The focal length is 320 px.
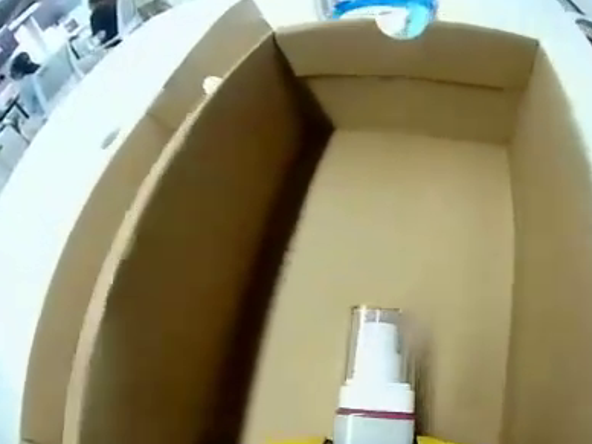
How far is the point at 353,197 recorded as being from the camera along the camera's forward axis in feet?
0.63

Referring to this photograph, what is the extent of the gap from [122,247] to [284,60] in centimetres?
14.6

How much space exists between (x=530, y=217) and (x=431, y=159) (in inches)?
3.16

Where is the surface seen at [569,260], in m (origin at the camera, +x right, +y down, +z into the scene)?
(0.091, 0.008, 0.079)

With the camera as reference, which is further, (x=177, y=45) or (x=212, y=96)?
(x=177, y=45)

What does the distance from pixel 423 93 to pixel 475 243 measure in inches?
3.88

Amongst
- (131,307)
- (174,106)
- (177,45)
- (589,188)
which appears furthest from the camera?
(177,45)

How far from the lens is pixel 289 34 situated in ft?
0.56

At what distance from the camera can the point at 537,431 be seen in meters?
0.07

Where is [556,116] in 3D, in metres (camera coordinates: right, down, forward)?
(0.107, -0.054, 0.102)

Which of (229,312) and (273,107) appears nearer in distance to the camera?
(229,312)

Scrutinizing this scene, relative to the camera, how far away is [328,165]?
0.697ft

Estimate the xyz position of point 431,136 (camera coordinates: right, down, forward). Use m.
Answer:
(0.089, -0.063, 0.205)

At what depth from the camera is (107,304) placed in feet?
0.32

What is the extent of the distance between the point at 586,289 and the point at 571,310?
1.1 cm

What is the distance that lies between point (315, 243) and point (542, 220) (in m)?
0.12

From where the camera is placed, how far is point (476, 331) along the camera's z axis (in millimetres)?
129

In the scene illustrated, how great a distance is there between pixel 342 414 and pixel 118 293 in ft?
0.29

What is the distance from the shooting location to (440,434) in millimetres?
110

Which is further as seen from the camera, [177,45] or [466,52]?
[177,45]

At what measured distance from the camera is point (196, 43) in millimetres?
208

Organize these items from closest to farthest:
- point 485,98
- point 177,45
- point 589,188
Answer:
point 589,188 < point 485,98 < point 177,45

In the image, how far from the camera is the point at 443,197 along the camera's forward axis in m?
0.17
